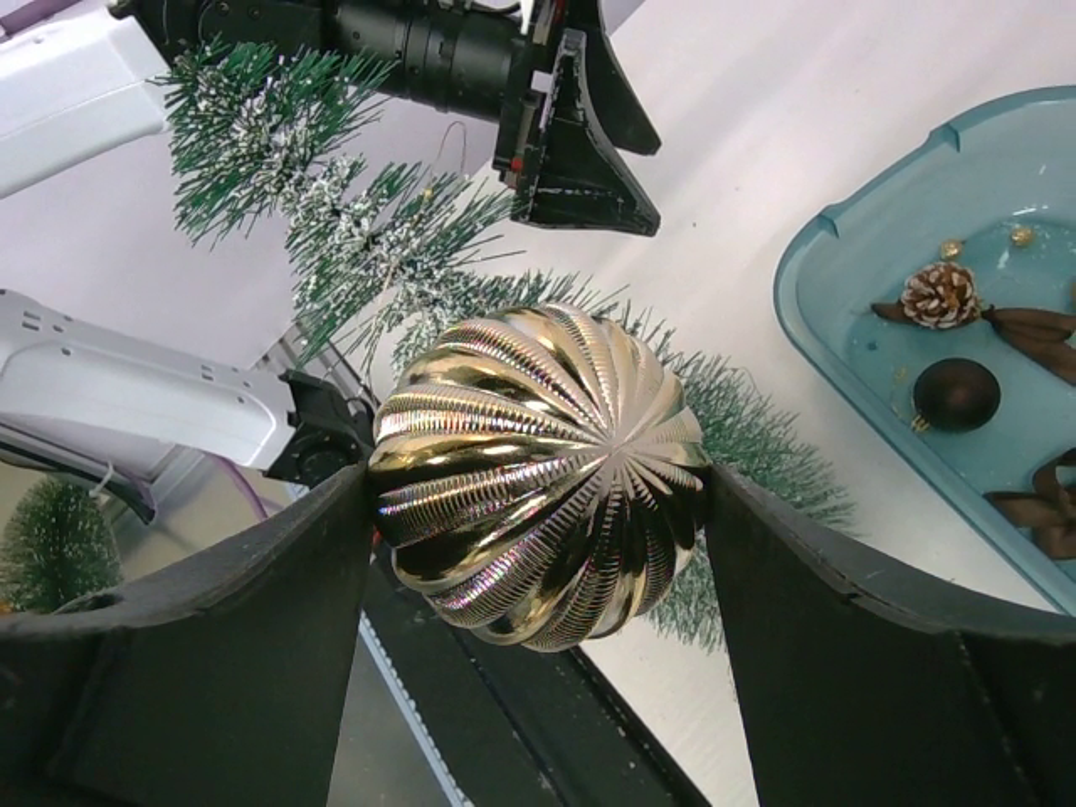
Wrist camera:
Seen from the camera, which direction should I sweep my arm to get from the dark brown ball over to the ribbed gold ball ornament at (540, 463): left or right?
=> left
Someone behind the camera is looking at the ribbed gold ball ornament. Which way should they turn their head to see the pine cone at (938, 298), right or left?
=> right
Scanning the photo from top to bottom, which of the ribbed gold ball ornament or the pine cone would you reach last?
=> the ribbed gold ball ornament
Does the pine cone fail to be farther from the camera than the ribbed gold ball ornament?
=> no
